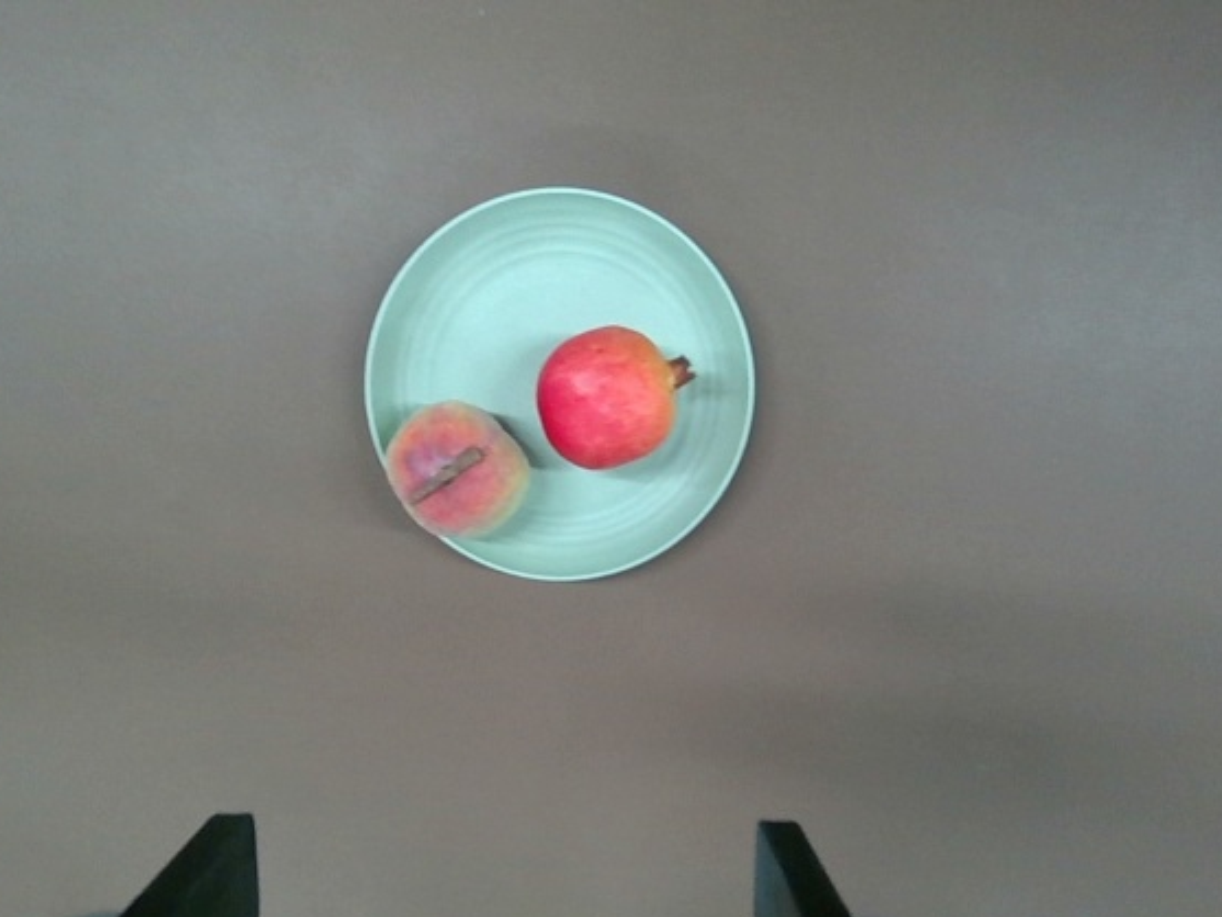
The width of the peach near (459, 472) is 7.9 centimetres.
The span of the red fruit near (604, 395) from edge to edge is 7.6 centimetres.
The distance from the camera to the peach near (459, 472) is 46.9 centimetres.
